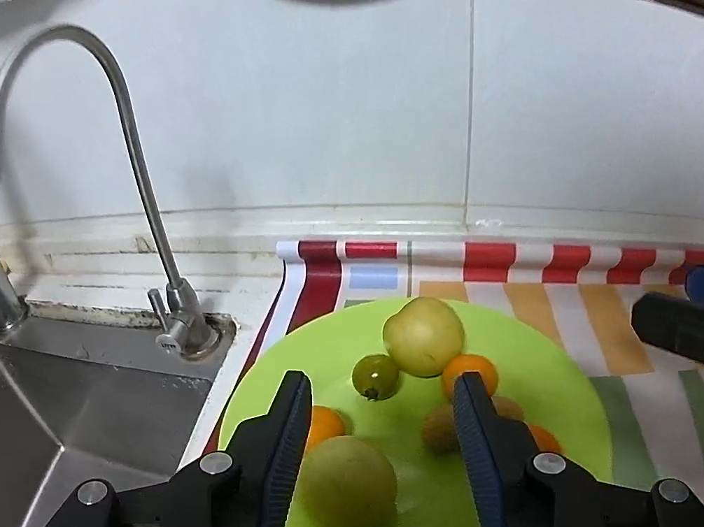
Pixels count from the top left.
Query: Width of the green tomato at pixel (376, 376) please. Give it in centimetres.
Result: 3 centimetres
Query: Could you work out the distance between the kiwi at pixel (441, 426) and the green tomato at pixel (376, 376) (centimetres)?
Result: 5 centimetres
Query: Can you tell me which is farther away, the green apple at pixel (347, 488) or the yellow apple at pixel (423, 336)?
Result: The yellow apple
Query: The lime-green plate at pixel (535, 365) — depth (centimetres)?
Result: 26 centimetres
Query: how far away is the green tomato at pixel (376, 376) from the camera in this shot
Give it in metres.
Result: 0.25 metres
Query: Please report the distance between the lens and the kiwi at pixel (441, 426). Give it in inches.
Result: 9 inches
